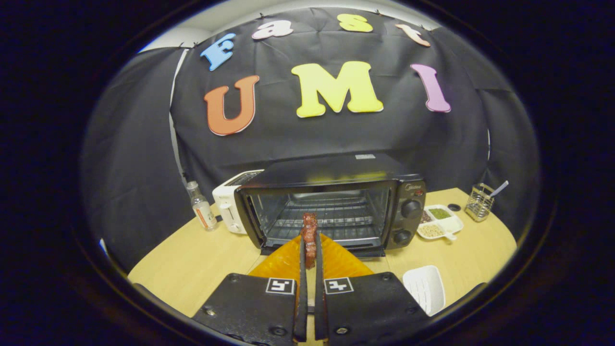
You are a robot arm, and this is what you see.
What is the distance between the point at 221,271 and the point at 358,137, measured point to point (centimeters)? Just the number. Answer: 66.1
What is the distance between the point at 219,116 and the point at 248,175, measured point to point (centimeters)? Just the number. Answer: 40.9
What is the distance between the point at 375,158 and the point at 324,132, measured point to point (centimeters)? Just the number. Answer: 28.5
